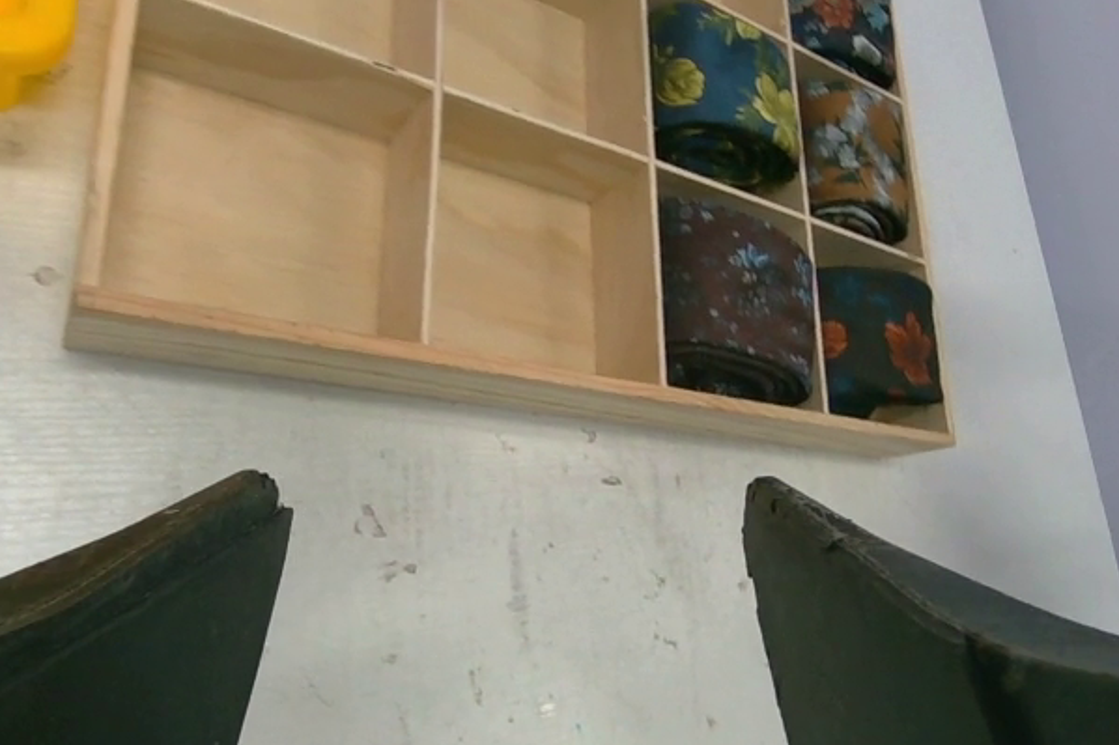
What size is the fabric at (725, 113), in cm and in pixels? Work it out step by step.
Physical span ≈ 8.1 cm
Opposite edges: (720, 11), (729, 183)
Apparent span = √((729 − 720)² + (183 − 11)²) = 172 px
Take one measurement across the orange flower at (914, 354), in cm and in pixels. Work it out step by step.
Physical span ≈ 3.5 cm
Opposite edges: (900, 326), (928, 383)
Apparent span = √((928 − 900)² + (383 − 326)²) = 64 px
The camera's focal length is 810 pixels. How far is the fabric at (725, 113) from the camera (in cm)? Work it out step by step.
Distance = focal length × physical span ÷ apparent span = 810 × 8.1 ÷ 172 = 38.1 cm
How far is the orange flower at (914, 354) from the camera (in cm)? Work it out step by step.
Distance = focal length × physical span ÷ apparent span = 810 × 3.5 ÷ 64 = 44.3 cm
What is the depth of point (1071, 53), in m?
0.727
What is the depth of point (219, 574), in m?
0.119
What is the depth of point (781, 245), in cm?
38.3
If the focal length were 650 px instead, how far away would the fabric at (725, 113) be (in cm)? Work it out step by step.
Distance = focal length × physical span ÷ apparent span = 650 × 8.1 ÷ 172 = 30.6 cm
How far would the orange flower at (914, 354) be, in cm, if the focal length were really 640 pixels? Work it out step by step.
Distance = focal length × physical span ÷ apparent span = 640 × 3.5 ÷ 64 = 35.0 cm
